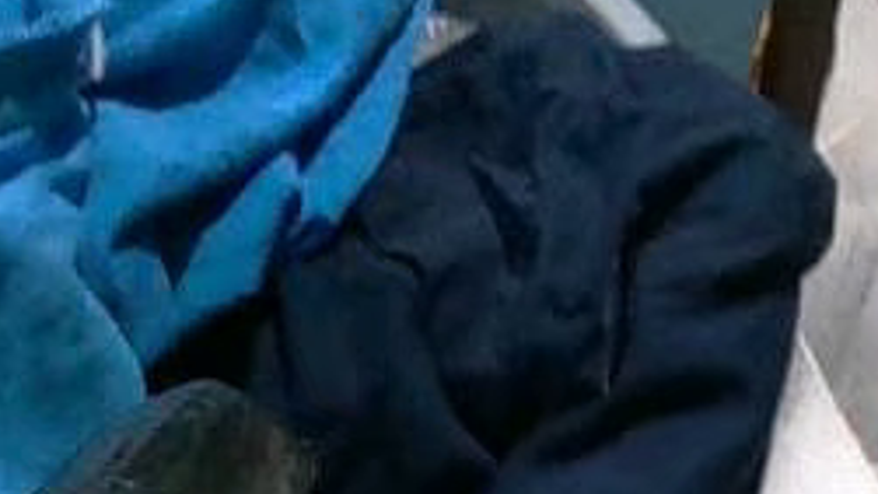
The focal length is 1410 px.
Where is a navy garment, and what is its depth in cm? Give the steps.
Position in the image: (533, 355)
Edge pixels: (263, 318), (768, 448)
Size in the image = sqrt((768 - 263)^2 + (448 - 318)^2) = 521 px
Actual size ≈ 12.5 cm
Distance from the camera = focal length * actual size / size in the image = 1410 * 12.5 / 521 = 33.8 cm
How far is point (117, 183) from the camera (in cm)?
29.6
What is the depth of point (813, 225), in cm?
34.5
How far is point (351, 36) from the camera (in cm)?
36.0
